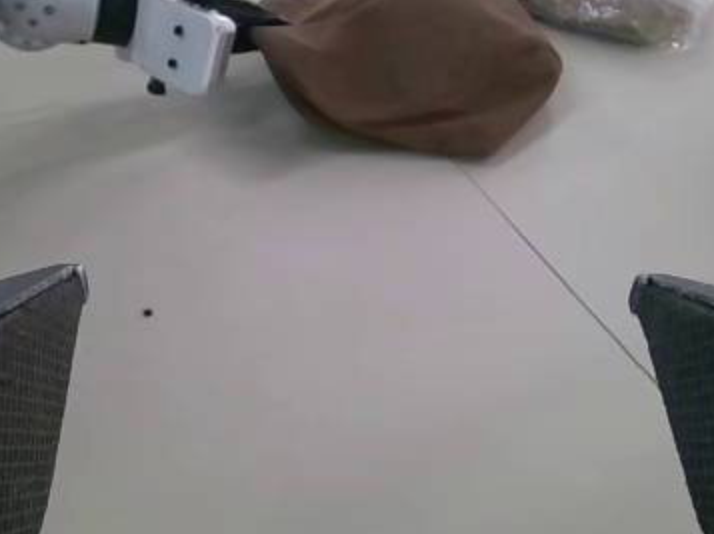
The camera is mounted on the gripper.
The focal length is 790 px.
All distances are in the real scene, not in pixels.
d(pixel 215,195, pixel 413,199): 12.4 cm
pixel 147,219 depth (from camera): 45.4 cm
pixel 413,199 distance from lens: 50.3 cm
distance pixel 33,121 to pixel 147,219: 13.0 cm
